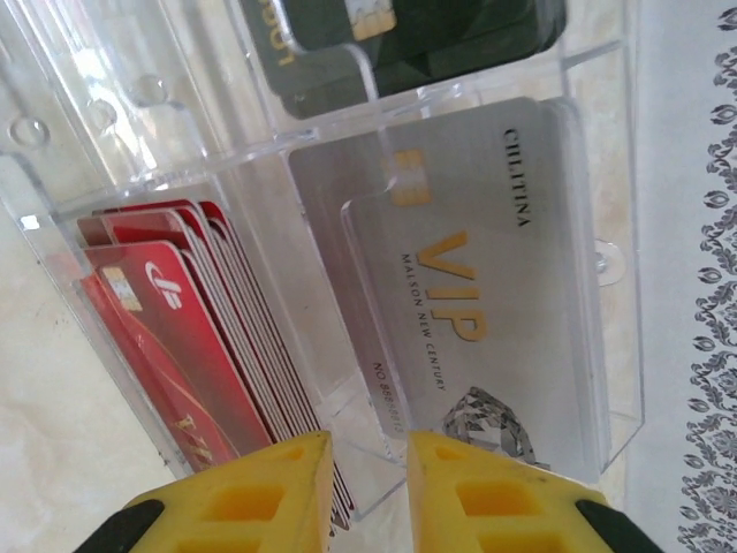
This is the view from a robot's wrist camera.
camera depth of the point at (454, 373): 11cm
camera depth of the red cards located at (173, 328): 10cm
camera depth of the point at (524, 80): 23cm
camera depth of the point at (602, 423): 10cm
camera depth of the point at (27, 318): 11cm
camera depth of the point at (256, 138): 14cm
